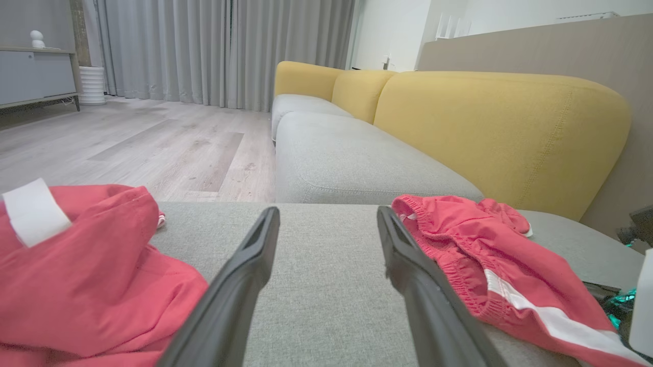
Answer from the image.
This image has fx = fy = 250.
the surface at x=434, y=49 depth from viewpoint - 1.543 m.
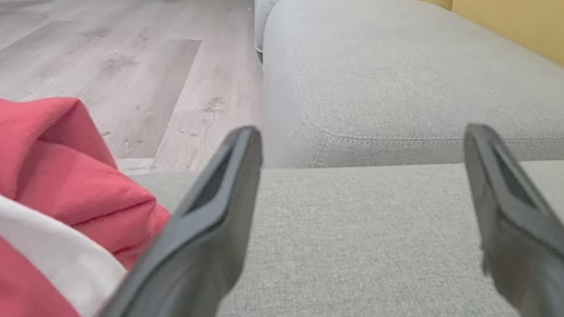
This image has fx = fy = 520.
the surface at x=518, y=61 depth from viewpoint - 0.883 m.
